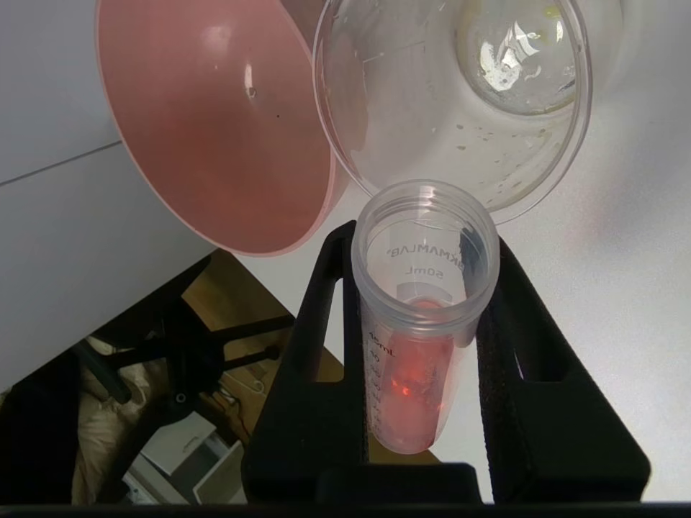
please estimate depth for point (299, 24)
17.0cm or so.
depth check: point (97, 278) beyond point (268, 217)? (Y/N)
Y
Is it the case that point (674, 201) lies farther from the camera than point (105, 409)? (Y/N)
N
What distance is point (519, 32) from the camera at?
About 19.9cm from the camera.
